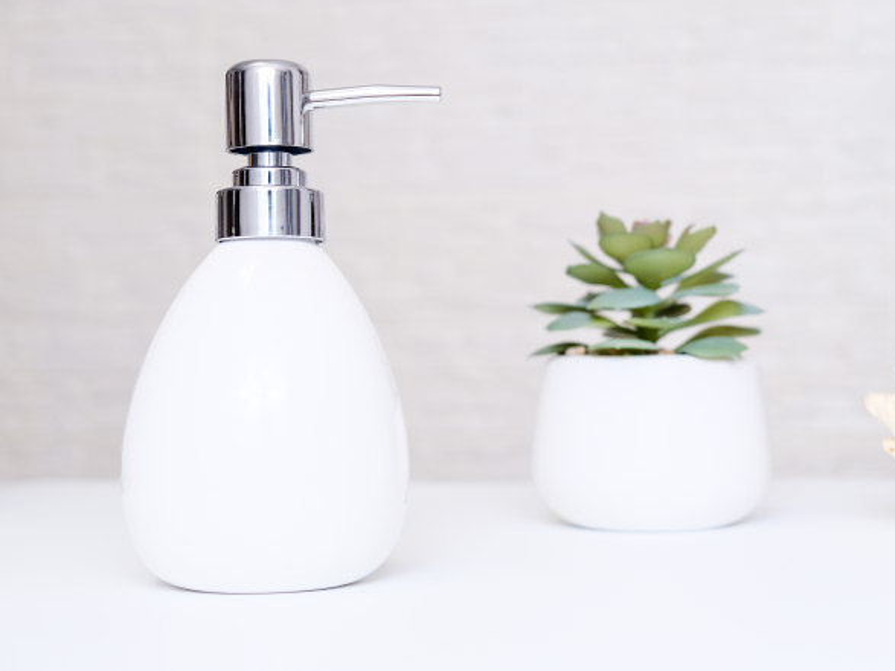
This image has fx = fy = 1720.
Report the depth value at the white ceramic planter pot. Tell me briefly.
The depth is 63.3 cm.
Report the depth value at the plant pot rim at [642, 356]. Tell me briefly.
The depth is 64.3 cm.
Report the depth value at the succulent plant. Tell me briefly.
The depth is 66.0 cm.
